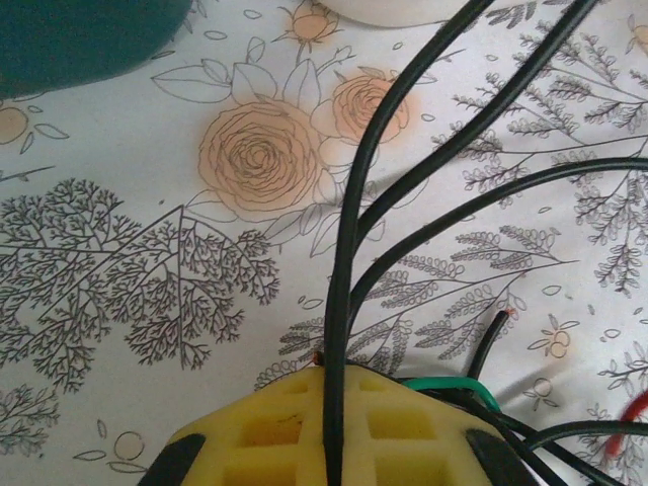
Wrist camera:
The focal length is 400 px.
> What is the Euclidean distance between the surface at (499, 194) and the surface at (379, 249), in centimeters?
Around 4.5 cm
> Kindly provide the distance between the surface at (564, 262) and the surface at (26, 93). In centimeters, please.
Around 17.6 cm
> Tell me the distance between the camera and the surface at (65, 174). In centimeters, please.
Around 11.8 cm
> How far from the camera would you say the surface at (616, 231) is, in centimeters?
Around 13.5 cm
